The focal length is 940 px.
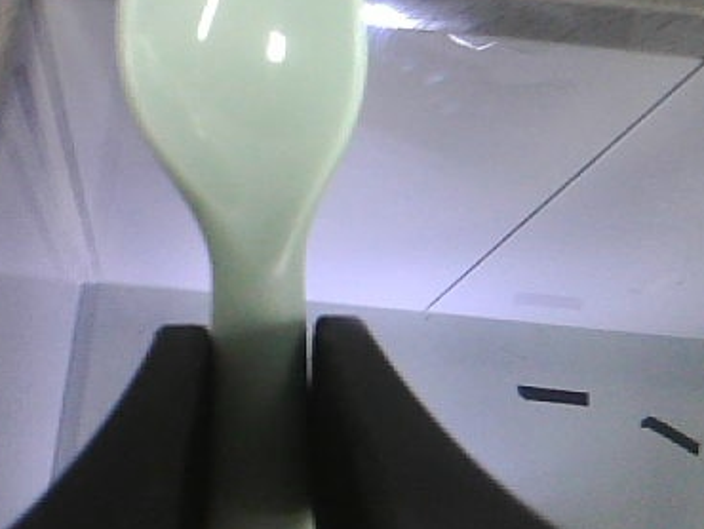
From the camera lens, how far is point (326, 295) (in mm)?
1028

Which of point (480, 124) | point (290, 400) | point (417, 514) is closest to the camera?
point (417, 514)

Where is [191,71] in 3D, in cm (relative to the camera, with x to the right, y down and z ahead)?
(-2.0, -2.4, 11.5)

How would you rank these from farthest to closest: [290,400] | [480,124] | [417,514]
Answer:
[480,124]
[290,400]
[417,514]

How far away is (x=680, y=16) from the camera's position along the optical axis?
49.0 cm

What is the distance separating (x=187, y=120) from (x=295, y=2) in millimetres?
21

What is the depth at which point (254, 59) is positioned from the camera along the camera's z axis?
117 mm

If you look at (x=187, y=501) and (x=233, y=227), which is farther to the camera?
(x=233, y=227)

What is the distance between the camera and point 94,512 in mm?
78

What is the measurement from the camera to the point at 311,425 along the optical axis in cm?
11.5

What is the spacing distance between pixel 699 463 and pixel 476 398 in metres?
0.329

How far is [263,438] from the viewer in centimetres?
11.4

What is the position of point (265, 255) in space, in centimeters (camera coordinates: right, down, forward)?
(-1.1, -0.1, 11.8)

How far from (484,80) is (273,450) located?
48.4 cm

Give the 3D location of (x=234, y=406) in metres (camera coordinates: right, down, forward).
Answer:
(-0.014, 0.017, 0.114)

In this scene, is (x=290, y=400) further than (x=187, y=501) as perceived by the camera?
Yes

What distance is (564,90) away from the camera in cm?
57.9

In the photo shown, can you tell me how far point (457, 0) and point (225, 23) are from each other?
376 millimetres

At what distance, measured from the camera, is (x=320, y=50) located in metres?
0.120

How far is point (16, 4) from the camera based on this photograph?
1.451 feet

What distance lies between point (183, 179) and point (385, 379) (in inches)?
1.43
